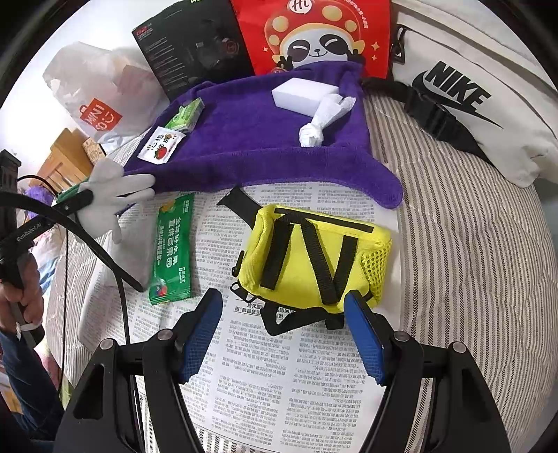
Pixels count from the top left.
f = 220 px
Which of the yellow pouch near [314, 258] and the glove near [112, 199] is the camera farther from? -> The glove.
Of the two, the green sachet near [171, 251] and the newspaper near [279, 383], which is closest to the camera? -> The newspaper.
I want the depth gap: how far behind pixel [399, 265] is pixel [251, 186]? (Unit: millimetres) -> 68mm.
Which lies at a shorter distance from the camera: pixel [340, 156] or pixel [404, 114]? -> Pixel [340, 156].
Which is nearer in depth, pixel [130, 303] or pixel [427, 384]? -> Pixel [427, 384].
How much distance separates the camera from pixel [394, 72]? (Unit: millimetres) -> 228mm.
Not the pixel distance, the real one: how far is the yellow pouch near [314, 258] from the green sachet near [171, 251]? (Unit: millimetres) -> 143mm.
